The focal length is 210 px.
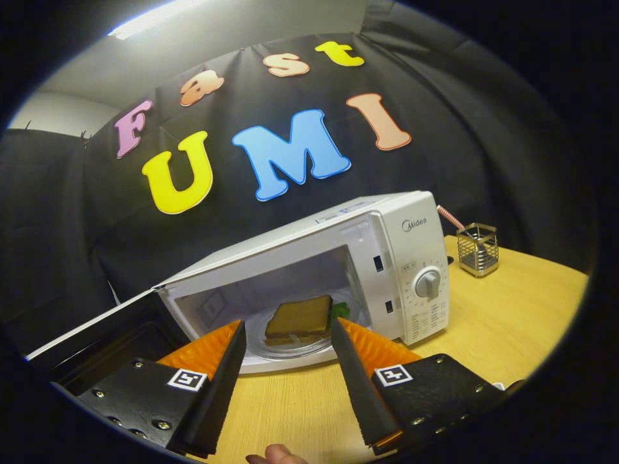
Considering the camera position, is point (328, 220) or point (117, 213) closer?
point (328, 220)

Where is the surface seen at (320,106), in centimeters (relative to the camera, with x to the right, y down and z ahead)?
(5.4, -51.7, 62.8)

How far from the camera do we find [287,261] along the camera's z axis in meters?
0.249

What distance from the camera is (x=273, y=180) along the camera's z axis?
2.125ft

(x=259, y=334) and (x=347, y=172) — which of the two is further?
(x=347, y=172)

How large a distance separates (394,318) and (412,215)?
0.567 feet

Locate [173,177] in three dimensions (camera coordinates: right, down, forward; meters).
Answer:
(-0.497, -0.240, 0.641)

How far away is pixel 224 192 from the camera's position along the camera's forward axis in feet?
2.129

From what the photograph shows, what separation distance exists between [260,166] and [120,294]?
0.933 m

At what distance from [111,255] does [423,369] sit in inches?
43.46

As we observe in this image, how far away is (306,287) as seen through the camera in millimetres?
526

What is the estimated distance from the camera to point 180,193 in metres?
0.646

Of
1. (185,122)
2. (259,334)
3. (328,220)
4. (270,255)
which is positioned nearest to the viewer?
(270,255)

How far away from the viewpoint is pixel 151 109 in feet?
2.007

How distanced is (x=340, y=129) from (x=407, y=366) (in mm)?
739

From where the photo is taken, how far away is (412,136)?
628mm

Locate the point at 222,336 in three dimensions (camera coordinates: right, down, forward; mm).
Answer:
(-53, 74, 107)

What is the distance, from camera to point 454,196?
62.1 centimetres

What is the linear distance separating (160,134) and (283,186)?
2.012ft

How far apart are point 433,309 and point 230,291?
1.454ft

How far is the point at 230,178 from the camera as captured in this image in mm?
646

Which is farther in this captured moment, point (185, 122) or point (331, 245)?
point (185, 122)

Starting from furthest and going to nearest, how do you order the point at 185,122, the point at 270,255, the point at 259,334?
the point at 185,122, the point at 259,334, the point at 270,255
